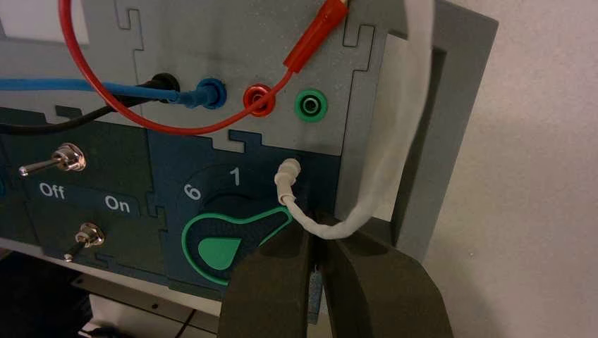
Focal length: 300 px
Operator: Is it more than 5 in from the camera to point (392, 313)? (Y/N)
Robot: N
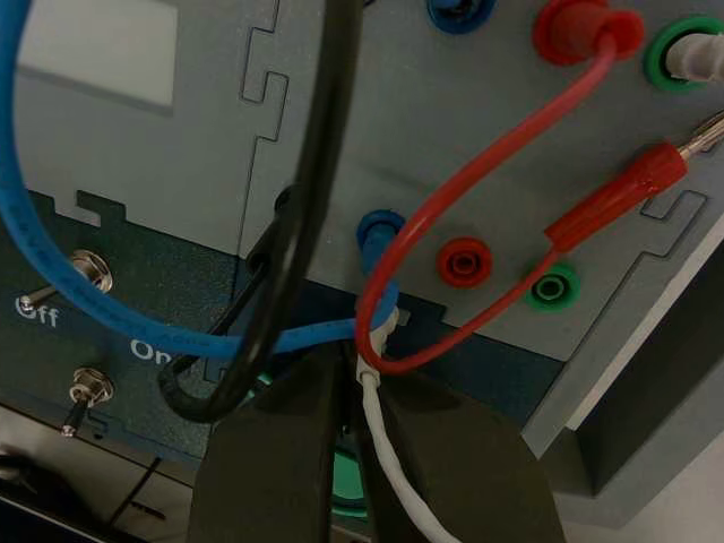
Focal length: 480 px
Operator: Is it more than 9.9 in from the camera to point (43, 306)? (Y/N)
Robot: N
